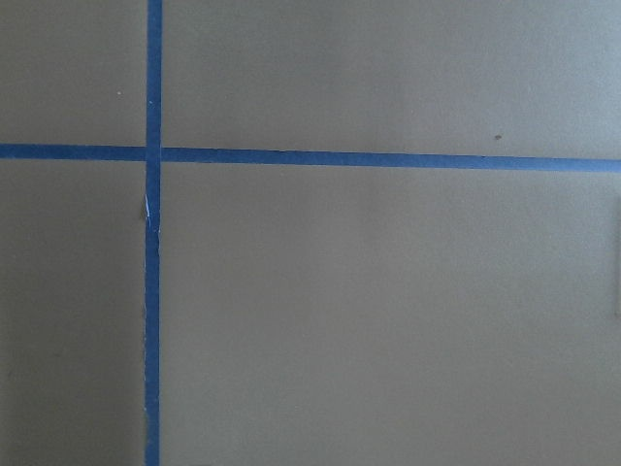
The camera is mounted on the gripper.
the point at (211, 386) camera range:
13.7 inches
more distant of the point at (572, 426) / the point at (24, 271):
the point at (572, 426)
the point at (379, 74) distance to camera:
14.4 inches
the point at (301, 149) distance from lens:
14.1 inches
camera range to the point at (35, 362):
13.1 inches
camera range to the point at (550, 95):
15.1 inches
